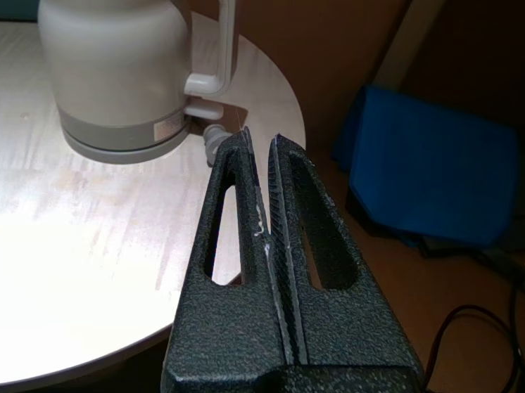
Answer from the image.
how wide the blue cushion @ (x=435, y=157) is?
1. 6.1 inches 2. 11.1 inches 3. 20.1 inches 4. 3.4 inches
2
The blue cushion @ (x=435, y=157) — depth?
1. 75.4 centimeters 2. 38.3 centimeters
1
